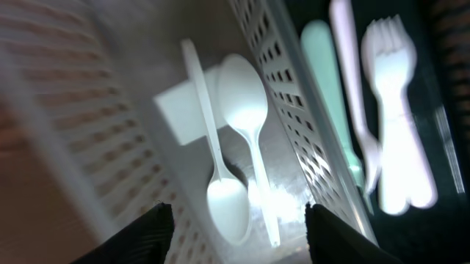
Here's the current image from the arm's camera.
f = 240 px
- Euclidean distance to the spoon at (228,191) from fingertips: 4.6 in
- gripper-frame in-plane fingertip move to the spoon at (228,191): left: 0.3 in and down: 2.6 in
